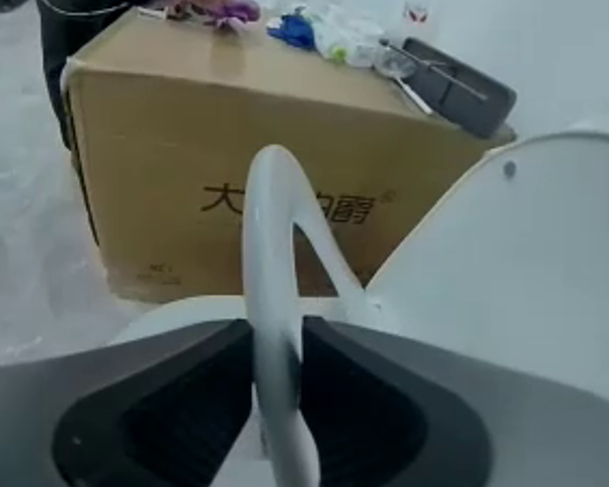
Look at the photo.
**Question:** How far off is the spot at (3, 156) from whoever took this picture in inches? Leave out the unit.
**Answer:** 35.9

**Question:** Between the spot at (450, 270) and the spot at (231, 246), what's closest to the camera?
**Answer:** spot at (450, 270)

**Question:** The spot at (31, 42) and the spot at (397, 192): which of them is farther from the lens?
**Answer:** spot at (31, 42)

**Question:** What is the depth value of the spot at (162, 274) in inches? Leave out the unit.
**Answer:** 29.0

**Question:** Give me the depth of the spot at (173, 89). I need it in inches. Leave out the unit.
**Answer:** 15.3

